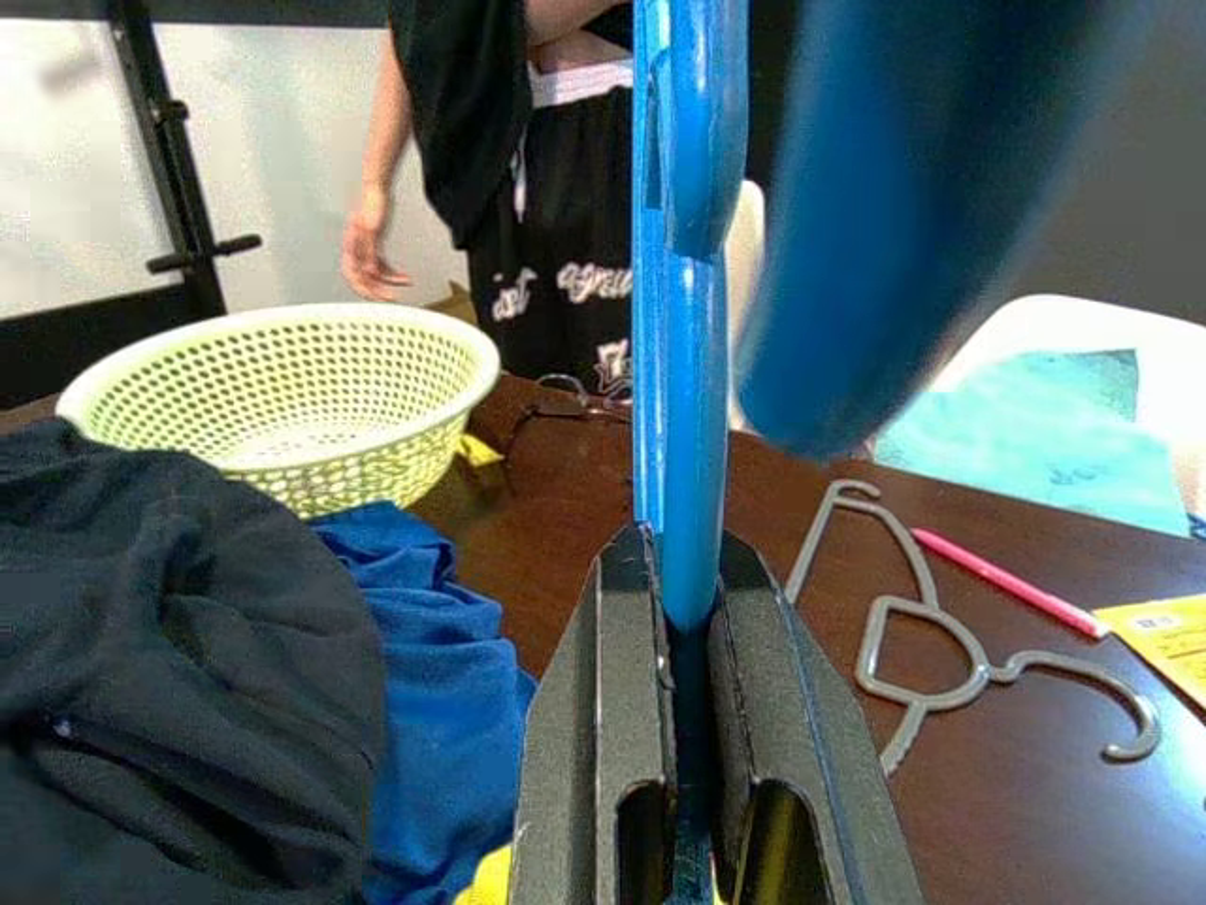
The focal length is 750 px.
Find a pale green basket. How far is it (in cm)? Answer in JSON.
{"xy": [332, 406], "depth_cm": 67.0}
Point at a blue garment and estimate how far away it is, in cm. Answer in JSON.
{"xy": [458, 692], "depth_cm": 32.4}
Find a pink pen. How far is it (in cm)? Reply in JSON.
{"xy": [1075, 617], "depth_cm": 41.9}
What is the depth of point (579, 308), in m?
0.88
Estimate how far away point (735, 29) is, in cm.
6.8
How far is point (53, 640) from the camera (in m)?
0.23
